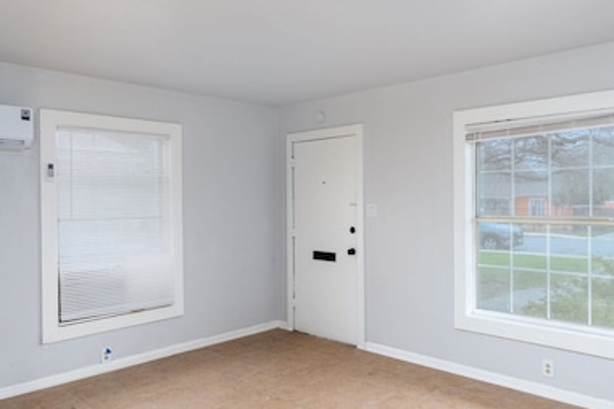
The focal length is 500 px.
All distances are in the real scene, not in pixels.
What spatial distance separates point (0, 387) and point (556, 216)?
4.18 metres

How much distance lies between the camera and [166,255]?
4811 millimetres

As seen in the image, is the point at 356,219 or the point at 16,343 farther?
the point at 356,219

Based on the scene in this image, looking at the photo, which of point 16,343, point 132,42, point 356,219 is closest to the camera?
point 132,42

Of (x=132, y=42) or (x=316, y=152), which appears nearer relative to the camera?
(x=132, y=42)

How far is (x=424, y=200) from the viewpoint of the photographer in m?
4.12

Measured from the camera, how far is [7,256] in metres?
3.99

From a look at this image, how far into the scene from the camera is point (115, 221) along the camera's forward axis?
451 cm

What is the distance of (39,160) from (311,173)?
2341 mm

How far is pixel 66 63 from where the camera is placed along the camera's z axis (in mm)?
3943

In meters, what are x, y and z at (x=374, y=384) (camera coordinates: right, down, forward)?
(0.54, 1.39, 3.80)

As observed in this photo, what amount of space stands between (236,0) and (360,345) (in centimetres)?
328

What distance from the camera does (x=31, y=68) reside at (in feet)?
13.4

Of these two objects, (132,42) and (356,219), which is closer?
(132,42)

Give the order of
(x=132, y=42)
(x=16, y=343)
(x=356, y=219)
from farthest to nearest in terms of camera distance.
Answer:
(x=356, y=219)
(x=16, y=343)
(x=132, y=42)

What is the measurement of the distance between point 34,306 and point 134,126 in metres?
1.63

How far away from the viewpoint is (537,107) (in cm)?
333

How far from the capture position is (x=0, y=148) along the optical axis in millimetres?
3918

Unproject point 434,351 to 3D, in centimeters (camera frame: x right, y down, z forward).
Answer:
(108, 124, 406)

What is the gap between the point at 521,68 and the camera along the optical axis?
3.45m

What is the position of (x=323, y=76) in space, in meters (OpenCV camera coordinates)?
(0.15, -1.06, 4.12)

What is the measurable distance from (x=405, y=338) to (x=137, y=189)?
272 cm

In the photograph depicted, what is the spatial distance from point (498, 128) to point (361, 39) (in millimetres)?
1285
